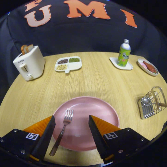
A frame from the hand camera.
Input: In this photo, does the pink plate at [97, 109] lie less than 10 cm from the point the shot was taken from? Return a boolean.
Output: False
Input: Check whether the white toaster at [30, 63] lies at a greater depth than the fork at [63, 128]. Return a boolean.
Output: True
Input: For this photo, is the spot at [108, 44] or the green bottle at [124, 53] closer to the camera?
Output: green bottle at [124, 53]
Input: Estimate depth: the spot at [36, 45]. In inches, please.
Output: 22.9
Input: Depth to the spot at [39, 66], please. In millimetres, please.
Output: 351
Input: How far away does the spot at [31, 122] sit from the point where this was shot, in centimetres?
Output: 19.0
